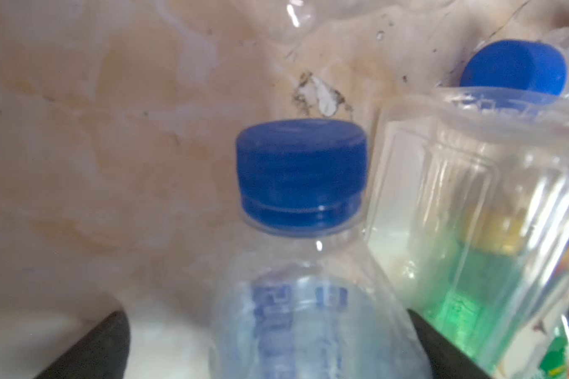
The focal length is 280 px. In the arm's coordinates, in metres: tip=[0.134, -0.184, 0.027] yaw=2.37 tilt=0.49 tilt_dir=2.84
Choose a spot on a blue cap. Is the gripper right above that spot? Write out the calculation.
Blue cap: at (521, 64)
Where the gripper would land: (239, 290)
Gap right in the image ≈ 0.114 m
Gap up in the image ≈ 0.082 m
Image right, in the arm's axes = (cos(yaw), sin(yaw)) = (cos(2.37), sin(2.37)) = (-0.717, 0.697)
Image up, in the arm's axes = (-sin(yaw), cos(yaw)) = (-0.697, -0.717)
Move = gap right × image right + gap up × image up = 0.114 × (-0.717, 0.697) + 0.082 × (-0.697, -0.717) = (-0.139, 0.021) m
Target = tip + move = (0.134, -0.184) + (-0.139, 0.021) = (-0.005, -0.163) m
Distance to move = √((-0.139)² + 0.021²) = 0.141 m
Lined up (within 0.02 m)? 0.141 ≥ 0.02, so no
